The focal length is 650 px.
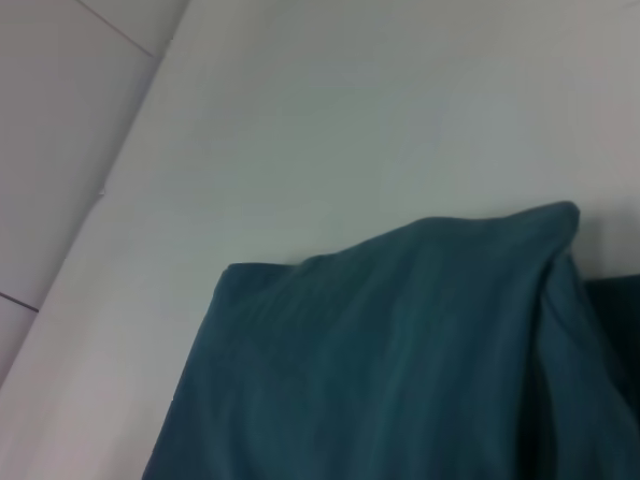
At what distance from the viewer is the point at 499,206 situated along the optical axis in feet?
1.084

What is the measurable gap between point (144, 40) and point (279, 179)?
52.4cm

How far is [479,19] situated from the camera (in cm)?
42.3

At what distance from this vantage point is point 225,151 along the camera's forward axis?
0.615 m

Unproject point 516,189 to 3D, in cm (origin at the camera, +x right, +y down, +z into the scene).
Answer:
(9.8, -2.5, 32.8)

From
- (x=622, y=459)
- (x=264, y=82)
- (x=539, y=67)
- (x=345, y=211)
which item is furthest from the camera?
(x=264, y=82)

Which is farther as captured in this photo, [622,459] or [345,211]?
[345,211]

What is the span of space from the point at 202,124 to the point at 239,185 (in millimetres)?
165

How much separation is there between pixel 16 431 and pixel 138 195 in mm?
272

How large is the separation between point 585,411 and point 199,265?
37.2 cm

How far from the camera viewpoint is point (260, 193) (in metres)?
0.522

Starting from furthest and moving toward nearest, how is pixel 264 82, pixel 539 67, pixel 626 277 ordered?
pixel 264 82
pixel 539 67
pixel 626 277

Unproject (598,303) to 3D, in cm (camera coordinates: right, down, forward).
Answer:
(10.9, 2.5, 25.8)

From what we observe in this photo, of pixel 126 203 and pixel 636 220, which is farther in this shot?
pixel 126 203

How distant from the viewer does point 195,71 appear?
0.796 m

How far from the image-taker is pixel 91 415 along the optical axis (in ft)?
1.802

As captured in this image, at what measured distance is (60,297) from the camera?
75.3 centimetres

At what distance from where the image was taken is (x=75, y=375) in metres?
0.615

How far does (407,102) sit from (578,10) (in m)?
0.116

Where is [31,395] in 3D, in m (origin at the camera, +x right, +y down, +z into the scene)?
(-0.296, 0.160, 0.671)

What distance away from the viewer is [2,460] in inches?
25.37

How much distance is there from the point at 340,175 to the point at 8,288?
1.710 feet

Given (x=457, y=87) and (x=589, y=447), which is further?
(x=457, y=87)
